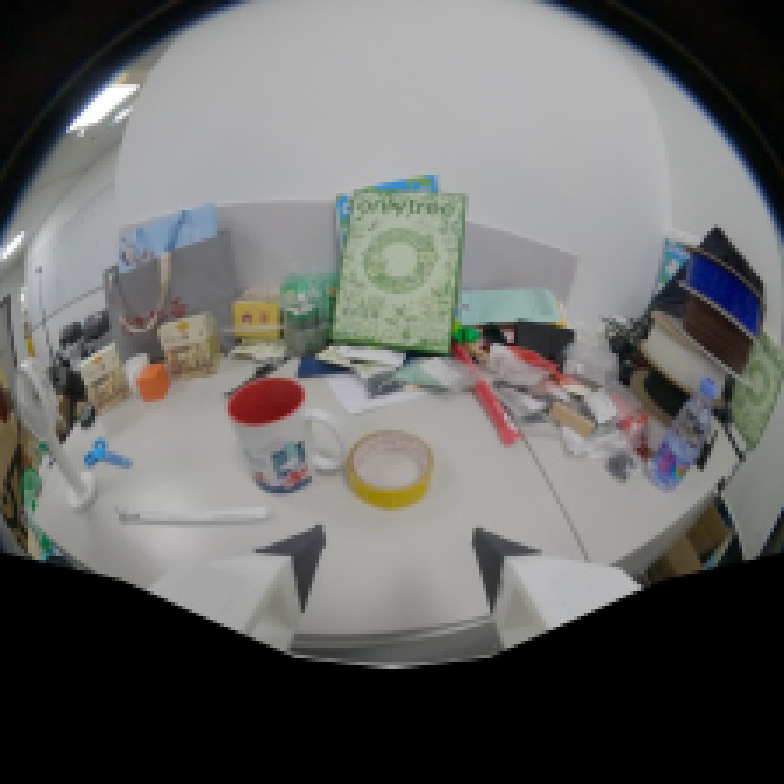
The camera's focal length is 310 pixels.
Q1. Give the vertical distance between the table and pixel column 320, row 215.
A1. Around 25.4 centimetres

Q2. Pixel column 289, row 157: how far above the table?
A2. Around 39.9 centimetres

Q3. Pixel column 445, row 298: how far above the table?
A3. Around 11.7 centimetres

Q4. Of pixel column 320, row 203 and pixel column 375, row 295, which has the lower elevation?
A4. Pixel column 375, row 295

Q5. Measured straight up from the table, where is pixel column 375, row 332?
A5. Around 5.6 centimetres

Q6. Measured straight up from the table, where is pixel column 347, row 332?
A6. Around 5.3 centimetres

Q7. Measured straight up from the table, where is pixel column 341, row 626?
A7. Around 0.0 centimetres

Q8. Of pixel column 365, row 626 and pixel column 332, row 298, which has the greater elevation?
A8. Pixel column 332, row 298

